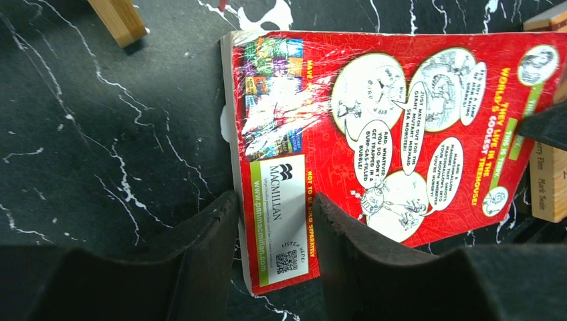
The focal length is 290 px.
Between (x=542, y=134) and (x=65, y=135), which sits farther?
(x=542, y=134)

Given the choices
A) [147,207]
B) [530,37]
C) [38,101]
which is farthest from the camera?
[530,37]

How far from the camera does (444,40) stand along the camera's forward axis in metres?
0.14

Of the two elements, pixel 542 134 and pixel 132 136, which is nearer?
pixel 132 136

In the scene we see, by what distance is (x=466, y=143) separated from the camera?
0.17 metres

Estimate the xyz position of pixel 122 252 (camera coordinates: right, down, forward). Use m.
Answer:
(-0.074, 0.042, 0.135)

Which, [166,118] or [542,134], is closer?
[166,118]

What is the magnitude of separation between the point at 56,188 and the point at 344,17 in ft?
0.53

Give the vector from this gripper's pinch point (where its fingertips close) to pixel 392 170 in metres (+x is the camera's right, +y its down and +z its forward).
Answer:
(0.065, -0.014, 0.010)

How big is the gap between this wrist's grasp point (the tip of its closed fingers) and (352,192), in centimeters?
4.2

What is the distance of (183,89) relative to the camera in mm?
131

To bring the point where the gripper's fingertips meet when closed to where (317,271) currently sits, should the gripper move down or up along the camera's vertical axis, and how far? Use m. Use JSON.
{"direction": "down", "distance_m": 0.042}

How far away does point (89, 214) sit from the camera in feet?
0.41

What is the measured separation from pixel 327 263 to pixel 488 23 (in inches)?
8.21

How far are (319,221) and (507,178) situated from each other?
0.16 meters

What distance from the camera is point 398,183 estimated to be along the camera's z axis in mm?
164

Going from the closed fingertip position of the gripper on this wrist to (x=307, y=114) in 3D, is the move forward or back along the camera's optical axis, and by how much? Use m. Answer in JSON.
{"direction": "back", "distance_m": 0.018}

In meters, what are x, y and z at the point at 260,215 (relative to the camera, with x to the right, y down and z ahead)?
(-0.009, 0.025, 0.138)

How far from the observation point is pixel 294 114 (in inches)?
5.09

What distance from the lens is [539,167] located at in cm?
24.5

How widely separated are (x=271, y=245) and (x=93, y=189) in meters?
0.09

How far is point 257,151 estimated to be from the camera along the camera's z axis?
129mm

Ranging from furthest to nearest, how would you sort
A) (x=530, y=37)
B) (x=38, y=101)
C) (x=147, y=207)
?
(x=530, y=37)
(x=147, y=207)
(x=38, y=101)

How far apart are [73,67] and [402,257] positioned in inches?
5.29

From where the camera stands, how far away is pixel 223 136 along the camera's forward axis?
0.14 metres

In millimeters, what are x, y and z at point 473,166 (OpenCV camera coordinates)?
(123, 2, 181)

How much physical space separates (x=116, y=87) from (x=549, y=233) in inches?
15.35
